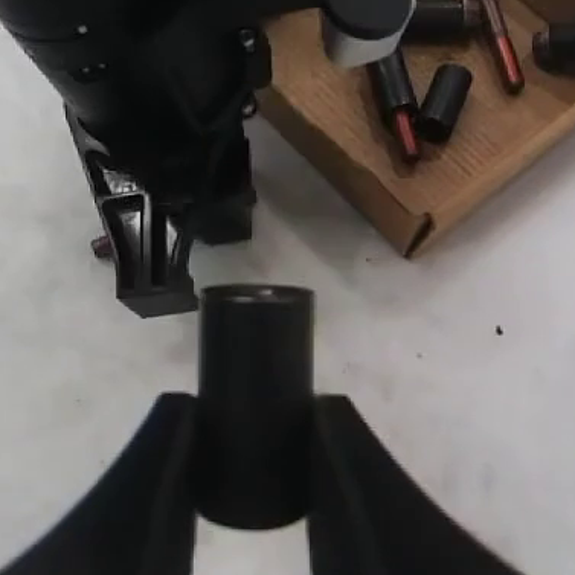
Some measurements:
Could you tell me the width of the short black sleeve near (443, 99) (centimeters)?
1.7cm.
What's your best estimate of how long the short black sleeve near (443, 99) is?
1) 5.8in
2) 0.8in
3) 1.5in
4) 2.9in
3) 1.5in
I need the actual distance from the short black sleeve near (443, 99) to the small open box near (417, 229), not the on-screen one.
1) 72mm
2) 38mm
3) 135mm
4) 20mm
1) 72mm
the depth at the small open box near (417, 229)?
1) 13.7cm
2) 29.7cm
2) 29.7cm
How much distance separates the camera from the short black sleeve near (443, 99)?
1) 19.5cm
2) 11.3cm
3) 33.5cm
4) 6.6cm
3) 33.5cm
